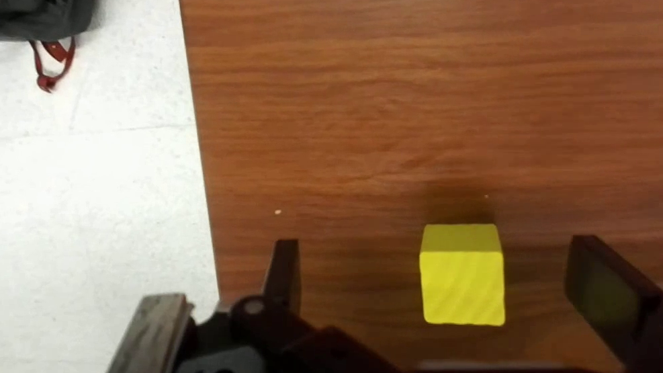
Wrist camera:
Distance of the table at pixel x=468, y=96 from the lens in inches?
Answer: 7.8 inches
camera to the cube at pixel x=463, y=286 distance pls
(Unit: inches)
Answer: 7.0 inches
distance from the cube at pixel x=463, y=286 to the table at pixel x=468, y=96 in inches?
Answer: 3.0 inches
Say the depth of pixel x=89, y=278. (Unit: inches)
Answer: 46.2 inches
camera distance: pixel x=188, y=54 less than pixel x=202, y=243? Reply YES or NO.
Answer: YES
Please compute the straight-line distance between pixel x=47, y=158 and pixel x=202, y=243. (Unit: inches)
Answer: 15.6 inches
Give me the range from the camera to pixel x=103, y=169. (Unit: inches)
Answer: 43.0 inches
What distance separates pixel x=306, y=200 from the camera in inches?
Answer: 8.7 inches
